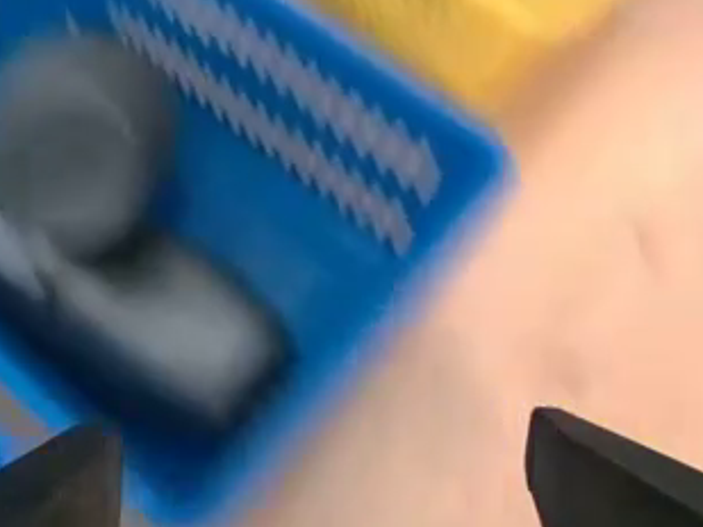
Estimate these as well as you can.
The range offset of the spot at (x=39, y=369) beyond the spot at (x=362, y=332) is 1.0 inches.
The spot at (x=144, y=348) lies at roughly 6.4 inches from the camera.
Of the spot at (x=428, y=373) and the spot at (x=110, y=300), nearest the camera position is the spot at (x=110, y=300).
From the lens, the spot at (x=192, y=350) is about 6.3 inches away.
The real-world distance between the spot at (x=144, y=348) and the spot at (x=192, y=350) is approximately 0.4 inches.
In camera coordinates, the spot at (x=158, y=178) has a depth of 5.9 inches.
